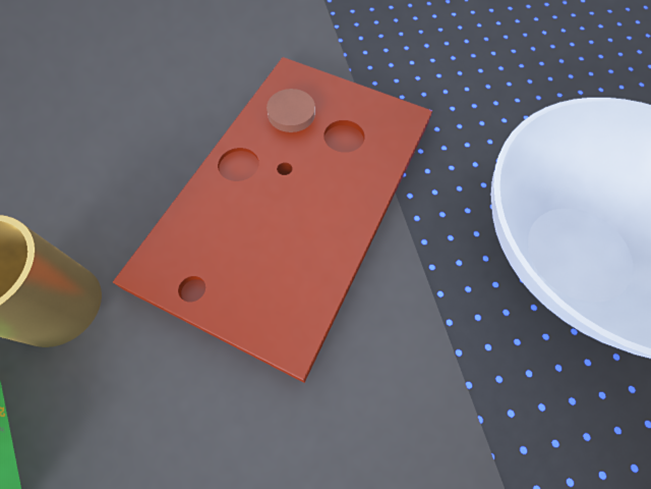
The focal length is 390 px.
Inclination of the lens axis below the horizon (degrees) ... 65°
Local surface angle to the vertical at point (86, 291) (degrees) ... 1°
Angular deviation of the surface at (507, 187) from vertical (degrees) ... 36°
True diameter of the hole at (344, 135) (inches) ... 1 inch
